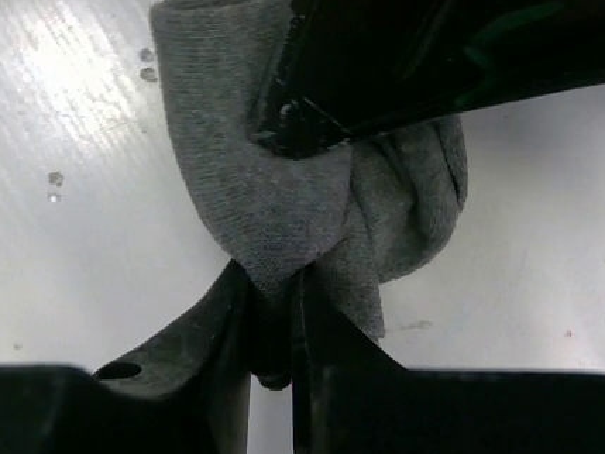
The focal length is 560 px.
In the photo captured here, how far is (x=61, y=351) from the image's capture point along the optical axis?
0.536 feet

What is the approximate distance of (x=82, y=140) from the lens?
0.15 m

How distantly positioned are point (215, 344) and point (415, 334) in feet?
0.33

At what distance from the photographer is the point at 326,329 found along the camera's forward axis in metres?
0.09

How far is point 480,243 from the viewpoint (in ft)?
0.55

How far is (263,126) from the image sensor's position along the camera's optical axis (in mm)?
117

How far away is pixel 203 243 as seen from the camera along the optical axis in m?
0.16

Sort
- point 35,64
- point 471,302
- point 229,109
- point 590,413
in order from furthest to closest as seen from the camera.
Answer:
point 471,302 > point 35,64 > point 229,109 > point 590,413

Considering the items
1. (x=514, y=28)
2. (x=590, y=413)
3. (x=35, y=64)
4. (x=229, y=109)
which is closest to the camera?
(x=590, y=413)

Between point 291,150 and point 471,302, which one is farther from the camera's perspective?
point 471,302

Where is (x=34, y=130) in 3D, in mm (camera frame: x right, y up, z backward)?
(-73, 26, -149)

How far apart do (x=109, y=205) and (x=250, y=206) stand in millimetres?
54

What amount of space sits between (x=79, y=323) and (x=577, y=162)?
155 mm

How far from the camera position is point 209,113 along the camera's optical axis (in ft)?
0.39

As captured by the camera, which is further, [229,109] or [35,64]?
[35,64]

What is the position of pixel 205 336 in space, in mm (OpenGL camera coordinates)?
(-16, -17, -90)

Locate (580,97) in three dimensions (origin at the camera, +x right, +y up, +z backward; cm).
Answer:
(8.2, 3.8, -16.2)

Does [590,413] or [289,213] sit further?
[289,213]

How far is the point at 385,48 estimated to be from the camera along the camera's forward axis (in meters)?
0.10

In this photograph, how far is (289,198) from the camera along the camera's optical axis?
4.80 inches

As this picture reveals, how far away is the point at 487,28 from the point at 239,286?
6.9 centimetres

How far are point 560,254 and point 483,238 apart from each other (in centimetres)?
2.6

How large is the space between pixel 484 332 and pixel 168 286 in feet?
0.32
